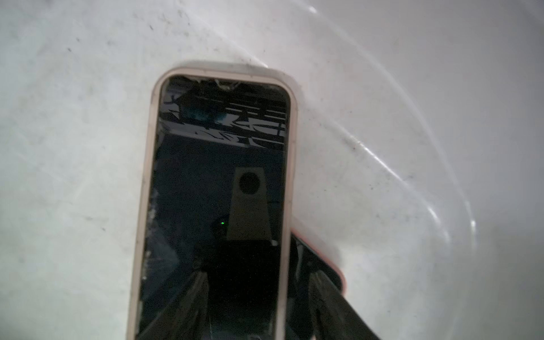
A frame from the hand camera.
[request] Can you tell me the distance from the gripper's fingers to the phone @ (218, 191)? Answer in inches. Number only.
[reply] 2.0
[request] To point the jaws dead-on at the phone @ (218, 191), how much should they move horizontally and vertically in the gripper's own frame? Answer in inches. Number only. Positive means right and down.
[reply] [-1.1, -1.2]
